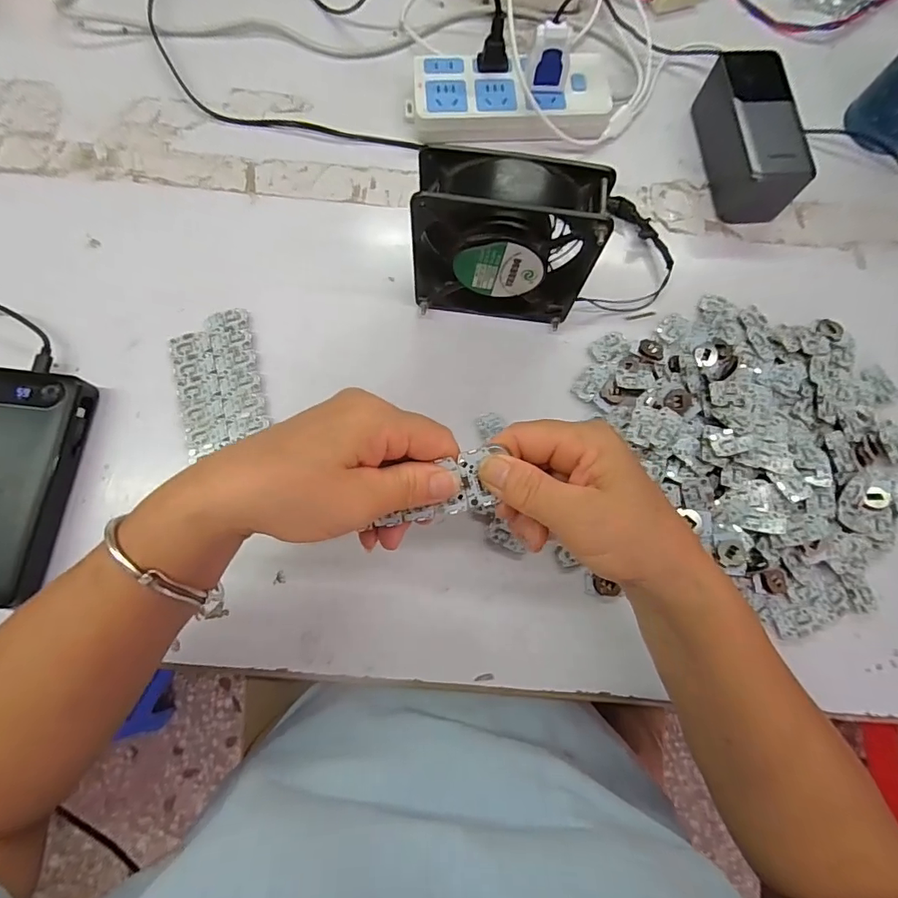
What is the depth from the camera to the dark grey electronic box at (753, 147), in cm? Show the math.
Edges: (728, 51), (772, 220)
True size across the line of sight ≈ 14.8 cm
Size in the image = √((772 − 728)² + (220 − 51)²) = 175 px
Focal length ≈ 480 px
Distance from the camera = focal length × true size / size in the image = 480 × 14.8 / 175 = 40.6 cm
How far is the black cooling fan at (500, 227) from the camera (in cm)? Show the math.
Edges: (410, 229), (613, 229)
True size across the line of sight ≈ 14.2 cm
Size in the image = 613 − 410 = 203 px
Distance from the camera = focal length × true size / size in the image = 480 × 14.2 / 203 = 33.6 cm
